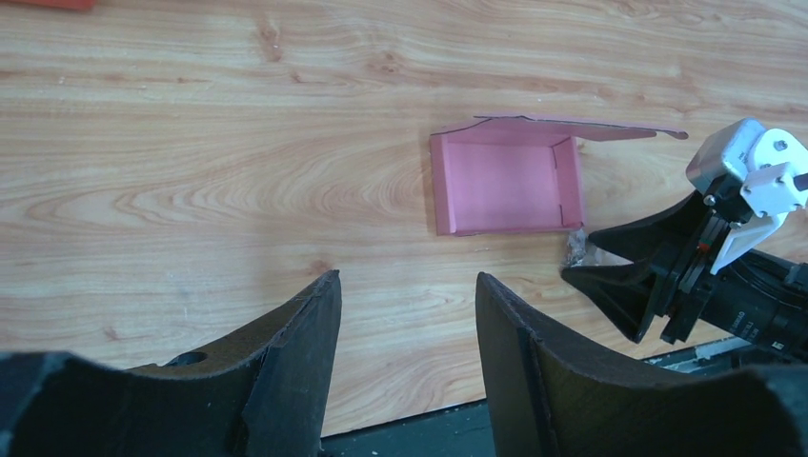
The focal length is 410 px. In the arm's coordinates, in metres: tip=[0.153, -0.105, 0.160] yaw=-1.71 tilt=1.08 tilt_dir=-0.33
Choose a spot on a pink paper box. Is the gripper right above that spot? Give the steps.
Pink paper box: at (506, 162)
Going straight down, the gripper lands at: (335, 288)
Gap right in the picture ≈ 0.144 m
Gap up in the picture ≈ 0.111 m
Picture right, in the arm's axes = (cos(yaw), sin(yaw)) = (cos(-1.71), sin(-1.71)) = (-0.139, -0.990)
Picture up, in the arm's axes = (-sin(yaw), cos(yaw)) = (0.990, -0.139)
Move = gap right · picture right + gap up · picture up = 0.144 · (-0.139, -0.990) + 0.111 · (0.990, -0.139) = (0.090, -0.158) m
New position = tip + move = (0.153, -0.105) + (0.090, -0.158) = (0.243, -0.263) m
Length of the move = √(0.090² + (-0.158)²) = 0.182 m
Lined up (within 0.02 m)? 0.182 ≥ 0.02, so no
